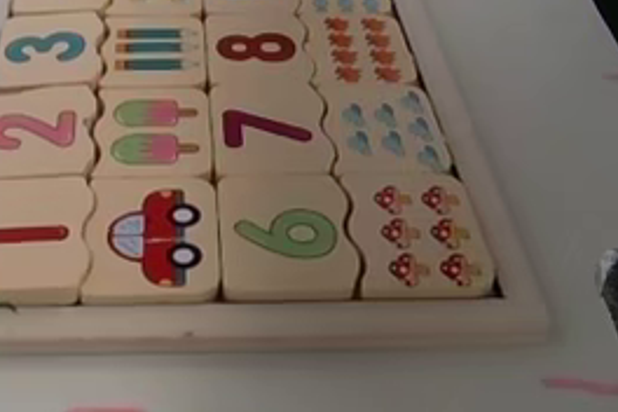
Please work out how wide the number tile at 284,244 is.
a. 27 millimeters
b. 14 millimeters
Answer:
a
